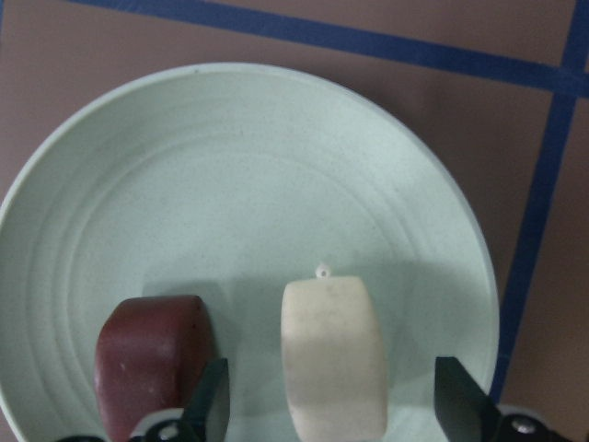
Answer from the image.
Q1. Depth estimate for the brown bun, please. Report lengths in inches. Use a full sentence.
A1. The range from the camera to the brown bun is 5.9 inches.

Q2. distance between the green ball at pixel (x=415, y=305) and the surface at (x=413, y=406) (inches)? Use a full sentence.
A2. I can't answer that: there isn't a green ball in the photo.

Q3. Distance of the surface at (x=261, y=17) from the lens (inches)? Use a full sentence.
A3. The distance from the camera to the surface at (x=261, y=17) is 6.8 inches.

Q4. For this image, determine the depth of the white bun. Report lengths in inches. Use a full sentence.
A4. The white bun has a depth from the camera of 5.9 inches.

Q5. Give me the range from the camera to the surface at (x=556, y=13). Report lengths in inches. Use a full sentence.
A5. In camera coordinates, the surface at (x=556, y=13) has a depth of 6.6 inches.

